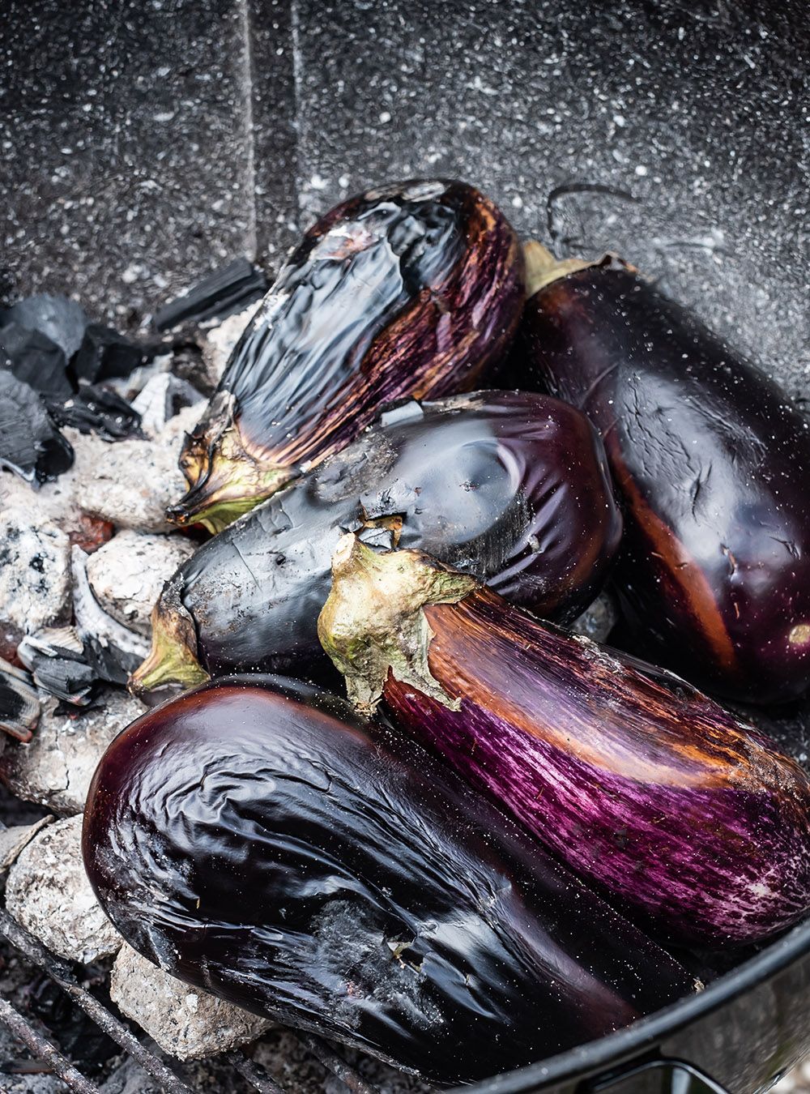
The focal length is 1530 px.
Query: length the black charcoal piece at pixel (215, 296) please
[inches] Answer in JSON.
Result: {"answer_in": 2.2}
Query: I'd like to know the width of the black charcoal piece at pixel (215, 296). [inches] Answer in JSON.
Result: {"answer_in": 0.7}
